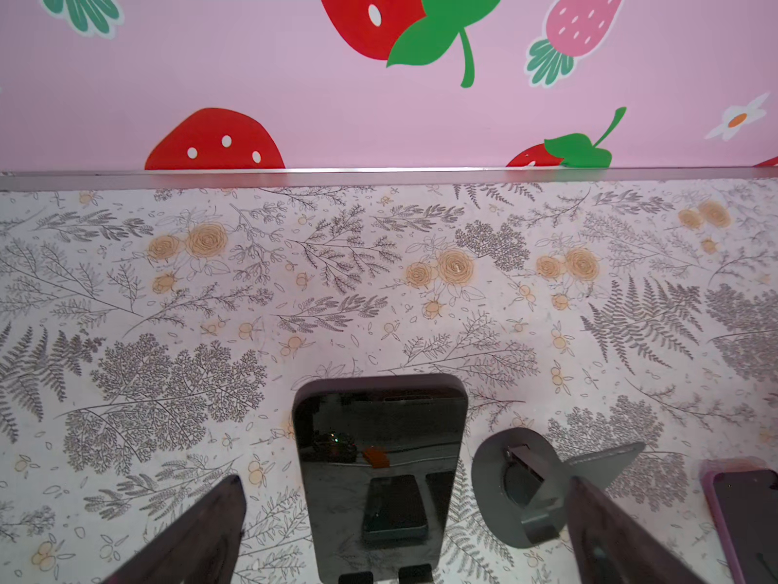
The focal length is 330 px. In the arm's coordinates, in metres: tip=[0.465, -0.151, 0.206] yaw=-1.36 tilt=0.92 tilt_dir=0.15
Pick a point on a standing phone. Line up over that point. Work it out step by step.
Standing phone: pixel (380, 444)
Going straight down, the gripper lands at: (393, 489)
Gap right in the image ~ -0.007 m
Gap up in the image ~ 0.017 m
Image right, in the arm's axes = (cos(yaw), sin(yaw)) = (cos(-1.36), sin(-1.36)) = (0.209, -0.978)
Image up, in the arm's axes = (-sin(yaw), cos(yaw)) = (0.978, 0.209)
Move = gap right * image right + gap up * image up = -0.007 * (0.209, -0.978) + 0.017 * (0.978, 0.209) = (0.015, 0.010) m
Target = tip + move = (0.465, -0.151) + (0.015, 0.010) = (0.480, -0.141) m
Length of the move = sqrt(0.015**2 + 0.010**2) = 0.018 m
Lined up to begin with (within 0.02 m)? 0.018 < 0.02, so yes
